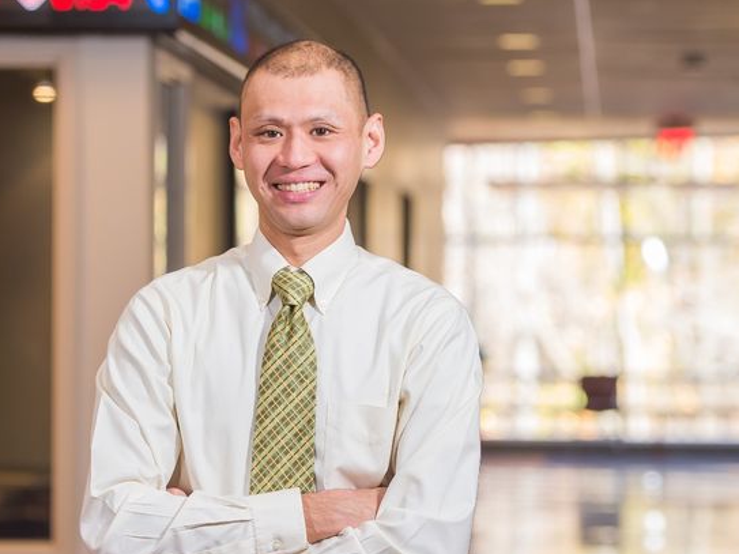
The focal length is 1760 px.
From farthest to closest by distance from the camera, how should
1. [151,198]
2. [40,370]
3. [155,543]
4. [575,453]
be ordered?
[575,453] > [40,370] > [151,198] > [155,543]

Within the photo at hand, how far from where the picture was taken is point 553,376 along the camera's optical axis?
20.4 m

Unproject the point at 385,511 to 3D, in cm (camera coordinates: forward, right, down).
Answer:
(237, 2, 31)

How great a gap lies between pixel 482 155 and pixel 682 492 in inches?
267

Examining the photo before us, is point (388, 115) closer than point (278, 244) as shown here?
No

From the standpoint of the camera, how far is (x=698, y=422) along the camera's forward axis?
20.2 metres

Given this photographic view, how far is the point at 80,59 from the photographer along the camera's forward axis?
613 centimetres

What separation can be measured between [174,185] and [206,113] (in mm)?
756

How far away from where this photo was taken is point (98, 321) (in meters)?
6.12

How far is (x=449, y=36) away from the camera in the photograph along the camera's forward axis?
1188cm

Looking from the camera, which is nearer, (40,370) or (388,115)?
(40,370)

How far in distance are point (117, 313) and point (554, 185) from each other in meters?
14.7

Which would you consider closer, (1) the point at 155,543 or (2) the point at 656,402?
(1) the point at 155,543

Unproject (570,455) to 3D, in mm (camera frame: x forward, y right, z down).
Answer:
(19254, 2201, 1948)

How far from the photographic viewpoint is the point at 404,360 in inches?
95.3

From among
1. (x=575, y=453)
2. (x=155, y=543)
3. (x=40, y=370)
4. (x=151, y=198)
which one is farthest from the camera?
(x=575, y=453)

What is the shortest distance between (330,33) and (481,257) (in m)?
10.8

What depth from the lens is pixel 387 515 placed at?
236cm

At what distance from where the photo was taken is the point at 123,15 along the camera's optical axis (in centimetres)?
600

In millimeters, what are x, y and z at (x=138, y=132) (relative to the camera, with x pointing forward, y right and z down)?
(6116, -802, -500)

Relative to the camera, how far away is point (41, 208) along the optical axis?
7.12 m

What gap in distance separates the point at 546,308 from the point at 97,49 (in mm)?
14752

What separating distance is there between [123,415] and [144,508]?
0.15 m
